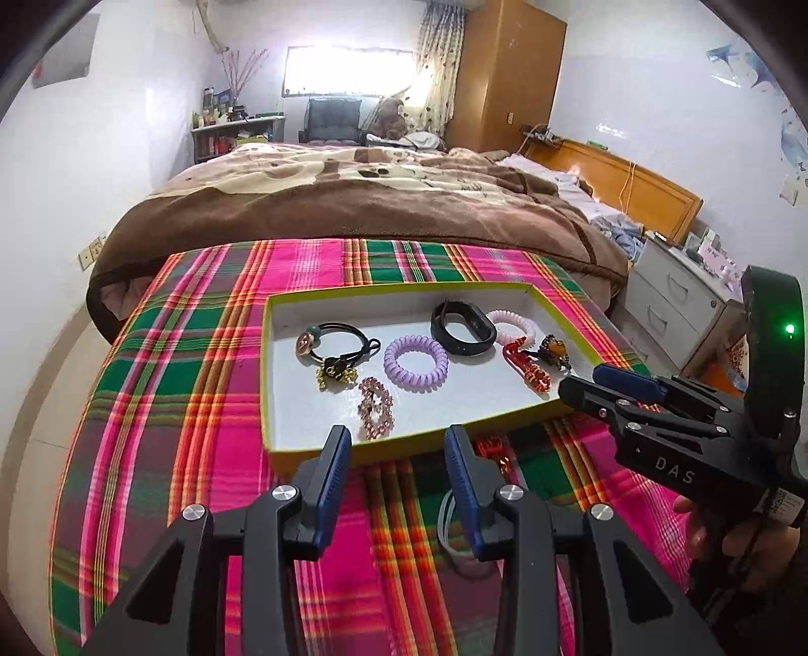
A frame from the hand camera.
<question>Is the brown blanket at (256, 192) nearer to the camera than the black wristband at (472, 315), or the other way round? Format: JSON</question>
<answer>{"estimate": "black wristband"}</answer>
<question>Looking at the picture, what's the actual width of the black wristband at (472, 315) (inches)? Format: JSON</question>
<answer>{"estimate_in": 2.3}</answer>
